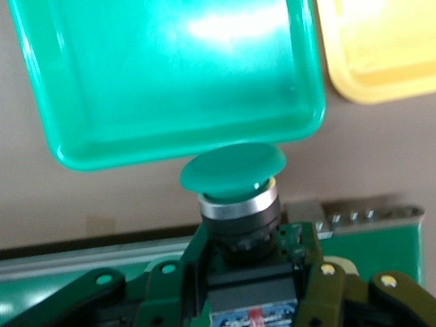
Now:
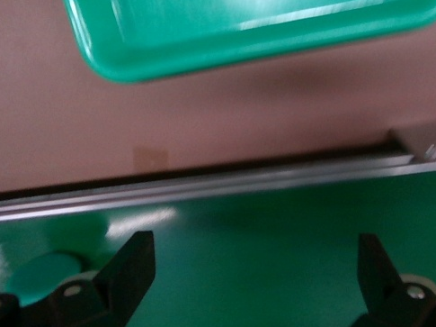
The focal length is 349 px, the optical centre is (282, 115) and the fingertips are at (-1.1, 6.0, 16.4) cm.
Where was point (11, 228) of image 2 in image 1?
out of view
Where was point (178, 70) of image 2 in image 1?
[126, 164]
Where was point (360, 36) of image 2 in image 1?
[260, 142]
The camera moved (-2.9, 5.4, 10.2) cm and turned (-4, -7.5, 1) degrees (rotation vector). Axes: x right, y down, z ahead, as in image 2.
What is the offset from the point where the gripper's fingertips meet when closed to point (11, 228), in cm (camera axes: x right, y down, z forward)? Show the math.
Same point in image 1: out of view, so can't triangulate
Depth ≈ 22.4 cm
Right of the camera ≈ -17.7 cm
Down from the camera ≈ 7.3 cm
Offset = (right, down, depth) − fingertips = (-17.7, 7.3, 22.4) − (-1.1, 6.0, 16.4) = (-16.6, 1.3, 6.0) cm
Between the fingers? no
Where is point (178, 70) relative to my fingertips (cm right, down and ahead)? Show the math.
Same point in image 1: (126, 164)
Lens distortion: small
With the camera's turn undone = (126, 164) rotated by (4, 7.5, -1) degrees = (180, 140)
Parallax in y = 140 − 70 = 70 px
Pixels from centre = 140 − 115 = 25 px
Depth = (focal length × move down − pixels from centre × move ahead) / parallax = (349 × 5.4 − 25 × 10.2) / 70 = (1884.6 − 255) / 70 = 1629.6 / 70 = 23.3 cm
Right of the camera = (x − centre x) × depth / focal length = (178 − 282) × 23.3 / 349 = -6.9 cm
Down from the camera = (y − centre y) × depth / focal length = (70 − 115) × 23.3 / 349 = -3.0 cm
Offset = (right, down, depth) − fingertips = (-6.9, -3.0, 23.3) − (-1.1, 6.0, 16.4) = (-5.8, -9.0, 6.9) cm
Between the fingers? no
